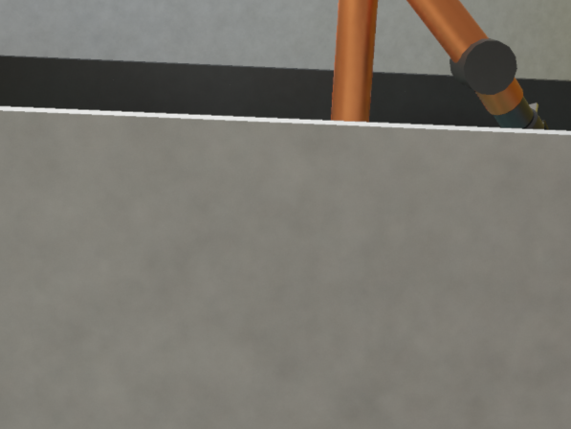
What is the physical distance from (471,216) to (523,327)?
0.397 ft

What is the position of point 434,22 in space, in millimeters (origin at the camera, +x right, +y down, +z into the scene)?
(197, -253, 1200)

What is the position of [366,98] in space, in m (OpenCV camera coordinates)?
(0.114, -0.163, 1.276)

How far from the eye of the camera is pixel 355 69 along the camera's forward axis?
125.6 cm

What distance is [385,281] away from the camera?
84.1 cm

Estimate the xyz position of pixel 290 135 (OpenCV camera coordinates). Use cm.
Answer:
(0.4, -7.0, 80.5)

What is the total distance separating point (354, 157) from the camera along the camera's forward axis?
0.810m

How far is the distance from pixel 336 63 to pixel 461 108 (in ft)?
2.095

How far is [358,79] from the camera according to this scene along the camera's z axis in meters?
1.260

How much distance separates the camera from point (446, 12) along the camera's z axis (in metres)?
1.191

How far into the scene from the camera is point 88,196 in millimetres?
821

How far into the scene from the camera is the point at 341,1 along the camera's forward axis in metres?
1.246

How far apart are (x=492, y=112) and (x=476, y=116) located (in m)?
0.614

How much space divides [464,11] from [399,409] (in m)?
0.572

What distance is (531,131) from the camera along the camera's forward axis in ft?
2.663

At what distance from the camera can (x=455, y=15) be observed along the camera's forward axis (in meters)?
1.191

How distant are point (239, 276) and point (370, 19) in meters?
0.541

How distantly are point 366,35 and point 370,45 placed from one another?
16mm
